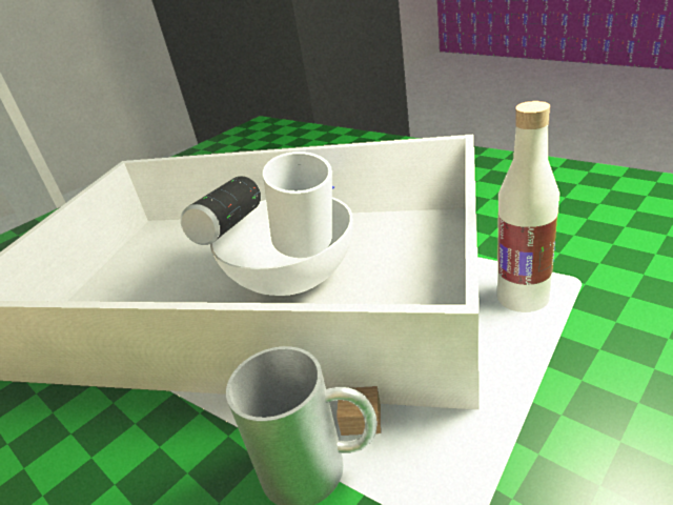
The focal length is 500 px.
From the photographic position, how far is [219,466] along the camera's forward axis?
0.474m

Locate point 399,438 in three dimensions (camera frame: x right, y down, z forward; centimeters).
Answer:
(5.8, 17.2, 46.9)

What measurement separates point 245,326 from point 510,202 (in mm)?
295

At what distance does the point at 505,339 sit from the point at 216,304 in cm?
31.1

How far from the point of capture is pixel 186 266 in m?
0.784

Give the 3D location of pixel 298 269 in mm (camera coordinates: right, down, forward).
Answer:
(-46, 21, 601)

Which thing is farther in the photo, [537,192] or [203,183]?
[203,183]

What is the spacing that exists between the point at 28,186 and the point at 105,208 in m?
1.168

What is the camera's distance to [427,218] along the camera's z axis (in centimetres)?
79.1

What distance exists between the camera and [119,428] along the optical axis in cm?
53.3

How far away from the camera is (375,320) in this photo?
0.445m

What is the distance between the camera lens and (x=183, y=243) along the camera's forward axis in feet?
2.785

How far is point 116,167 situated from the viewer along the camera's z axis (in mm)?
869

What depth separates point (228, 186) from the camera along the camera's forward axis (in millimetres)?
668

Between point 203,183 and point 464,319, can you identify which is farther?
point 203,183

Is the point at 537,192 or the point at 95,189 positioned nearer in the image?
the point at 537,192

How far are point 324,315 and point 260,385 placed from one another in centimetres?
8.3

